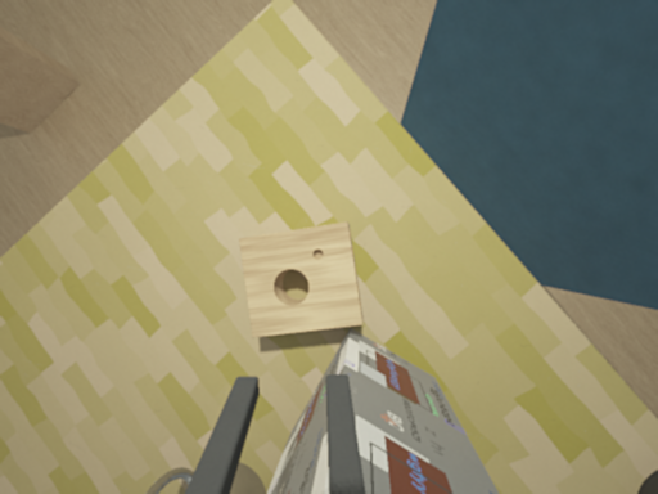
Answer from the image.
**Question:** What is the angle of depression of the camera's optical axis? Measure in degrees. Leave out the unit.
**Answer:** 83

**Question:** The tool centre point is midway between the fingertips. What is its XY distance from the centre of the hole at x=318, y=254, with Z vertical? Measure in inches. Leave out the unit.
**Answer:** 2.2

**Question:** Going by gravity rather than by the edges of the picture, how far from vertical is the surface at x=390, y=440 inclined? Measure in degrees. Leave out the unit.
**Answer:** 0

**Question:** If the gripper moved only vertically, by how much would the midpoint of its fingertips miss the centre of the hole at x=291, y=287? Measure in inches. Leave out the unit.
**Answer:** 1.8

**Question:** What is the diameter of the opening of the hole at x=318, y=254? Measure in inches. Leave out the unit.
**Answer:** 0.4

